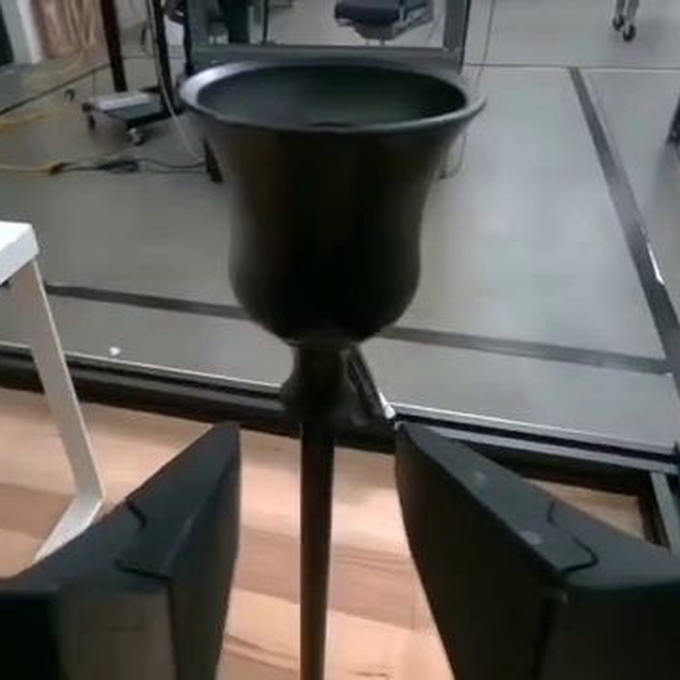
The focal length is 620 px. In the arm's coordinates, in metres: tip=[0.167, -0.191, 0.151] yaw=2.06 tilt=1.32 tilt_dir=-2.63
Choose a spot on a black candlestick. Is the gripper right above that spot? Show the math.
Black candlestick: pixel (327, 208)
Going straight down, the gripper lands at: (329, 449)
Gap right in the image ≈ 0.001 m
Gap up in the image ≈ -0.005 m (measured parallel to the ground, though from here the point appears above the landing spot)
Image right, in the arm's axes = (cos(yaw), sin(yaw)) = (cos(2.06), sin(2.06)) = (-0.470, 0.883)
Image up, in the arm's axes = (-sin(yaw), cos(yaw)) = (-0.883, -0.470)
Move = gap right · image right + gap up · image up = 0.001 · (-0.470, 0.883) + (-0.005) · (-0.883, -0.470) = (0.004, 0.003) m
Target = tip + move = (0.167, -0.191) + (0.004, 0.003) = (0.171, -0.188) m
Length of the move = √(0.004² + 0.003²) = 0.005 m
Lined up (within 0.02 m)? 0.005 < 0.02, so yes
